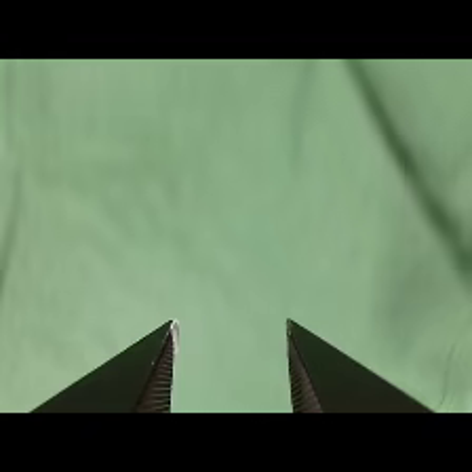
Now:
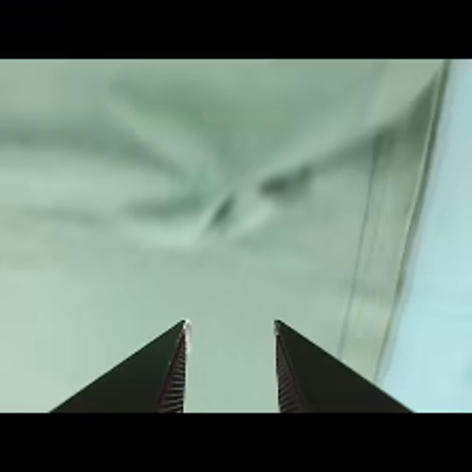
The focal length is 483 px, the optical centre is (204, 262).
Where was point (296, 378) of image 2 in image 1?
on the gripper
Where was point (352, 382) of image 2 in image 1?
on the gripper
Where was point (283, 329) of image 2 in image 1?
on the gripper
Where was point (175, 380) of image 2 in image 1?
on the gripper
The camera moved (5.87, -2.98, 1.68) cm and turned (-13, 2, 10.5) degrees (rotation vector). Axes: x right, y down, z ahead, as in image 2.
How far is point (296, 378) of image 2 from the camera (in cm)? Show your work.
Match in image 1: it moves with the camera, so can't triangulate
Depth by eye ≈ 13.0 cm
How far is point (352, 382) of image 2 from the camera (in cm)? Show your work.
Match in image 1: it moves with the camera, so can't triangulate
Depth by eye ≈ 11.5 cm
